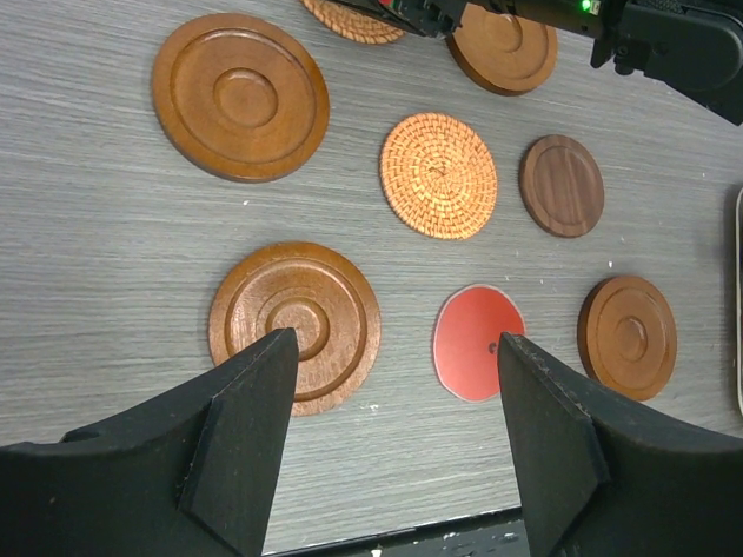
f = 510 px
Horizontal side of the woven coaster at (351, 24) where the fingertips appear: right
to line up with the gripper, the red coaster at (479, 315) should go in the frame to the left.
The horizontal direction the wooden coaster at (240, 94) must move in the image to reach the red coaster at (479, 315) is right.
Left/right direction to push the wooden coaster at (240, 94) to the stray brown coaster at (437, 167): right.
